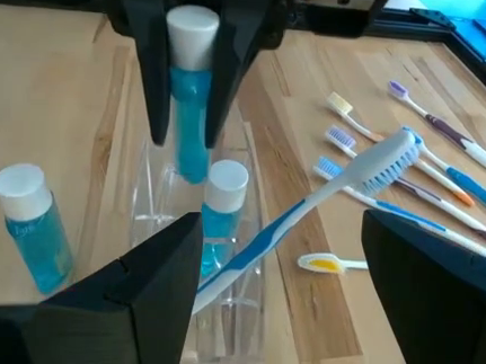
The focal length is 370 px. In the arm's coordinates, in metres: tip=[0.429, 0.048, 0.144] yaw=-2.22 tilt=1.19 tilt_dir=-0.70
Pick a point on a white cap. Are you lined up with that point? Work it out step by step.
White cap: at (191, 27)
Spot straight below the gripper: below the picture
Offset right in the picture: about -0.036 m
Offset up in the picture: about 0.052 m
Picture right, in the arm's axes = (cos(yaw), sin(yaw)) = (cos(-2.22), sin(-2.22)) = (-0.605, -0.797)
Picture up, in the arm's axes = (-sin(yaw), cos(yaw)) = (0.797, -0.605)
Move = offset right * picture right + offset up * picture up = -0.036 * (-0.605, -0.797) + 0.052 * (0.797, -0.605) = (0.063, -0.003) m
New position = tip + move = (0.429, 0.048) + (0.063, -0.003) = (0.492, 0.045) m
Distance to move = sqrt(0.063^2 + (-0.003)^2) = 0.063 m
Lined up (within 0.02 m)? 0.063 >= 0.02, so no
